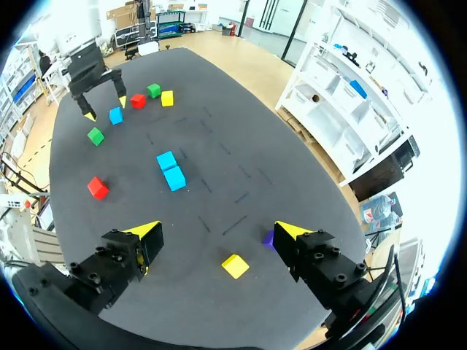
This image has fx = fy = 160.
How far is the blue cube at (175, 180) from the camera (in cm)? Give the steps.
Real size ≈ 3.9 cm
Opposite edges: (170, 168), (179, 188)
Size in the image = √((179 - 170)² + (188 - 168)²) = 22 px
Depth = focal length × real size / size in the image = 160 × 3.9 / 22 = 28.4 cm
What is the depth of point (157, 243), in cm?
9.7
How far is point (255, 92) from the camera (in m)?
1.67
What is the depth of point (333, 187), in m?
0.34
